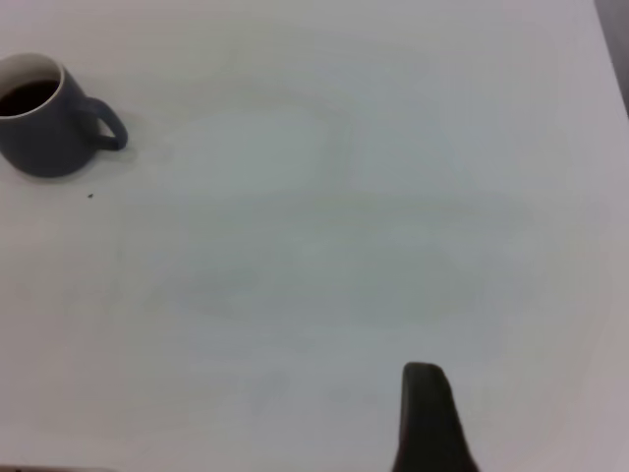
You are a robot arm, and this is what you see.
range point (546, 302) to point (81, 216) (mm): 404
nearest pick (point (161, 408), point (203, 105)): point (161, 408)
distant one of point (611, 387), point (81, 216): point (81, 216)
